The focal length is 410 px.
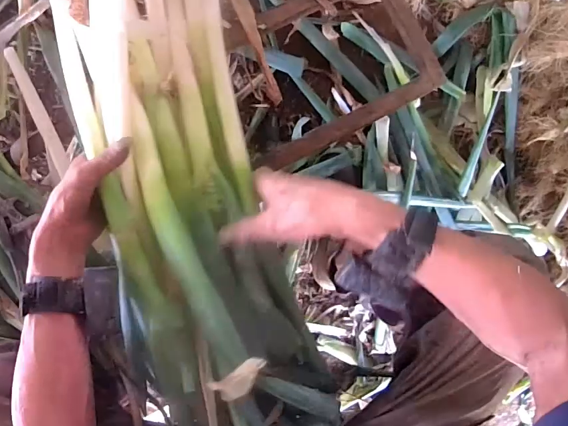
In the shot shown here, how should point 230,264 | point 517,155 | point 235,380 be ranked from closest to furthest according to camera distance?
point 235,380 < point 230,264 < point 517,155

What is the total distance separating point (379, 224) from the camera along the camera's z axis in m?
0.34

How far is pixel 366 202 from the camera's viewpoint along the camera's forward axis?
34.5 centimetres

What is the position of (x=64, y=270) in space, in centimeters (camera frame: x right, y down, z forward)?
(-22.1, 6.6, 37.8)

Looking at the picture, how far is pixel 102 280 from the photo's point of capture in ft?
1.20

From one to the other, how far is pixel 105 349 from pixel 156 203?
9.50 inches

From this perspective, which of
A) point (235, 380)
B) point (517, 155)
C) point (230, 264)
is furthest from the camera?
point (517, 155)

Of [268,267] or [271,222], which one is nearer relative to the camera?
[271,222]

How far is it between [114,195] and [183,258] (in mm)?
102

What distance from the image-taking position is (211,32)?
443 mm

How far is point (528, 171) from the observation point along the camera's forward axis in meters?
0.85

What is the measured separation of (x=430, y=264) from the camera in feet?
1.05

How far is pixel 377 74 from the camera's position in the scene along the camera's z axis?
31.89 inches

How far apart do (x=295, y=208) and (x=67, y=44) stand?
31.2cm

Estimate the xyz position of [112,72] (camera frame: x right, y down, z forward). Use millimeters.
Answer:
(-179, -148, 388)

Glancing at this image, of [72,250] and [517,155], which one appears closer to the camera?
[72,250]

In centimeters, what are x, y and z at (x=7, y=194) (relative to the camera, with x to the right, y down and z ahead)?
(-35.2, -1.4, 44.4)

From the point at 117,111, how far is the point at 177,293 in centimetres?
20.0

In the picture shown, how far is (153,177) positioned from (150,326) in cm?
16.3

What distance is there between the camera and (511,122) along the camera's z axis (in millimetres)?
796

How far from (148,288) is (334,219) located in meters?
0.20

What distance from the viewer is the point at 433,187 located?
2.583ft
